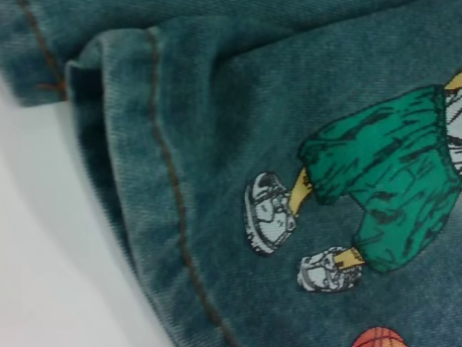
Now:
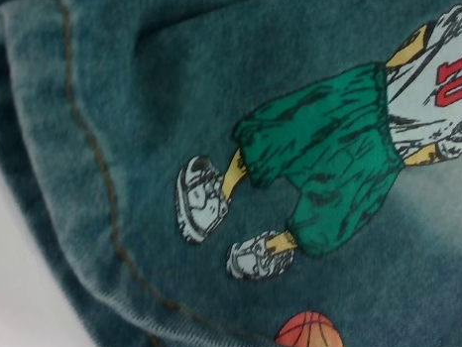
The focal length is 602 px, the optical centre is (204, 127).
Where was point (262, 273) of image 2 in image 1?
[332, 286]
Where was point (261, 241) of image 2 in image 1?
[329, 255]
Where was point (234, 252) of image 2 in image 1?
[304, 265]
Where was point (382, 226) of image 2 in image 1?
[446, 244]
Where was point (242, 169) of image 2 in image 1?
[308, 186]
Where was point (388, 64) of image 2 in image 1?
[446, 87]
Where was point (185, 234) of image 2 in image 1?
[254, 245]
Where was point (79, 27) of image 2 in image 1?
[163, 54]
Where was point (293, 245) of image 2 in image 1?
[361, 261]
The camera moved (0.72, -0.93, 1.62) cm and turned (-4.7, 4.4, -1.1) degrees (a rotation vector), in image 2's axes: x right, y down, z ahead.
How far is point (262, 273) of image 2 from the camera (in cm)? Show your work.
Same point in image 1: (332, 286)
Lens distortion: small
Without the rotation = (332, 286) rotated by (4.7, -4.4, 1.1) degrees = (280, 234)
Shift in y = 234 - 273 = -39 px
Pixels from centre = 234 - 127 = 107 px
Depth = (focal length · move down - pixels from centre · move ahead) / shift = (602 · (-0.93) - 107 · 1.62) / (-39) = (-559.86 - 173.34) / (-39) = -733.2 / (-39) = 18.8 cm
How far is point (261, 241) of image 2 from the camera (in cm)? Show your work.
Same point in image 1: (329, 255)
Lens distortion: small
Without the rotation = (329, 255) rotated by (4.7, -4.4, 1.1) degrees = (278, 205)
Shift in y = 205 - 241 = -36 px
Pixels from centre = 205 - 127 = 78 px
Depth = (focal length · move down - pixels from centre · move ahead) / shift = (602 · (-0.93) - 78 · 1.62) / (-36) = (-559.86 - 126.36) / (-36) = -686.22 / (-36) = 19.1 cm
